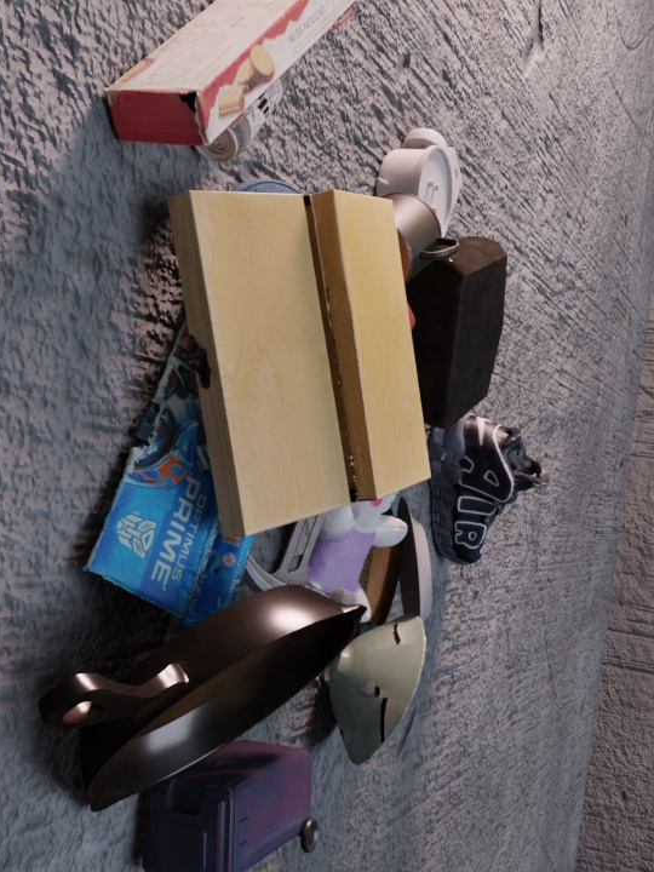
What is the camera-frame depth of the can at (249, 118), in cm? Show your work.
Opposite edges: (201, 155), (283, 85)
True size parallel to the image plane ≈ 8.3 cm
Size in the image = √((283 - 201)² + (155 - 85)²) = 108 px
Focal length ≈ 1110 px
Depth = focal length · true size / size in the image = 1110 · 8.3 / 108 = 85.3 cm
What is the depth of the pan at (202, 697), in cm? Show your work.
Opposite edges: (80, 751), (364, 610)
True size parallel to the image plane ≈ 21.4 cm
Size in the image = √((364 - 80)² + (751 - 610)²) = 317 px
Depth = focal length · true size / size in the image = 1110 · 21.4 / 317 = 74.9 cm
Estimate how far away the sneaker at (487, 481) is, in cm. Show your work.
Opposite edges: (471, 414), (471, 564)
True size parallel to the image plane ≈ 19.7 cm
Size in the image = 564 - 414 = 150 px
Depth = focal length · true size / size in the image = 1110 · 19.7 / 150 = 145.8 cm
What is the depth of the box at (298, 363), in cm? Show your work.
Opposite edges: (260, 192), (313, 516)
True size parallel to the image plane ≈ 26.0 cm
Size in the image = √((313 - 260)² + (516 - 192)²) = 328 px
Depth = focal length · true size / size in the image = 1110 · 26.0 / 328 = 88.0 cm
